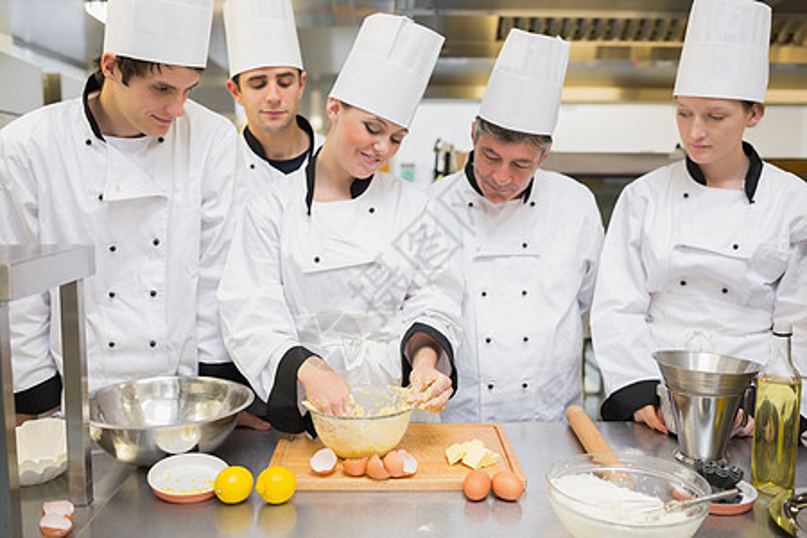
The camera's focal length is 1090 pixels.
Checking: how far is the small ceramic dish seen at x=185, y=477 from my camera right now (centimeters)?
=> Seen from the camera, the small ceramic dish seen at x=185, y=477 lies at a depth of 187 cm.
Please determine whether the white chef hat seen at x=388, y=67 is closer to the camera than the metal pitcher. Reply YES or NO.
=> NO
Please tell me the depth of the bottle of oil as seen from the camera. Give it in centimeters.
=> From the lens, the bottle of oil is about 185 cm away.
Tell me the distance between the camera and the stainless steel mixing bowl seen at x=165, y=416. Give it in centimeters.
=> The stainless steel mixing bowl seen at x=165, y=416 sits 208 cm from the camera.
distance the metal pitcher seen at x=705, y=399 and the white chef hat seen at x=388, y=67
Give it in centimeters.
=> The distance separating the metal pitcher seen at x=705, y=399 and the white chef hat seen at x=388, y=67 is roughly 94 cm.
